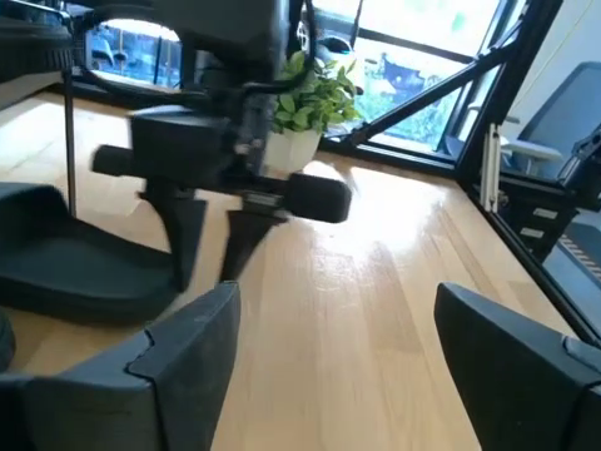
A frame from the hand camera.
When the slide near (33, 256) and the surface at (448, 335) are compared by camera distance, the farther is the slide near (33, 256).
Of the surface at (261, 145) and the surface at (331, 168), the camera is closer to the surface at (261, 145).
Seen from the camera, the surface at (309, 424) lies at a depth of 10.6 inches.
